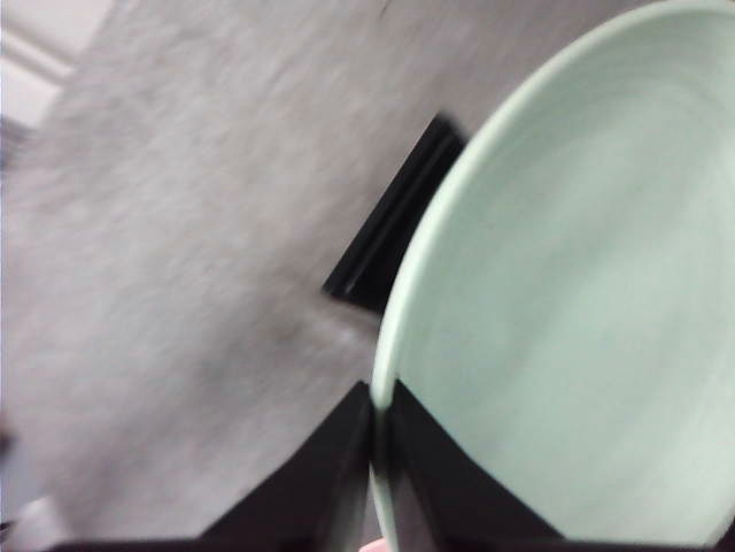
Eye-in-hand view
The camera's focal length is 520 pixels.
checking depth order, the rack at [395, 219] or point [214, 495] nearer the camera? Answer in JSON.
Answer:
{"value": "rack at [395, 219]"}
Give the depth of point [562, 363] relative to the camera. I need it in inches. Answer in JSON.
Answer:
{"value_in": 6.2}
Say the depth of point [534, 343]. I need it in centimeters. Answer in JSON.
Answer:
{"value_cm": 15.3}
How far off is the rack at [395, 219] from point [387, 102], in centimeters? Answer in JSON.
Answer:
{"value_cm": 14.5}
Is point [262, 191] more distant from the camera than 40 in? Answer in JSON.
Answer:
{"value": false}
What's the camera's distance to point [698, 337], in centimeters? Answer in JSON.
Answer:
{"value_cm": 17.9}
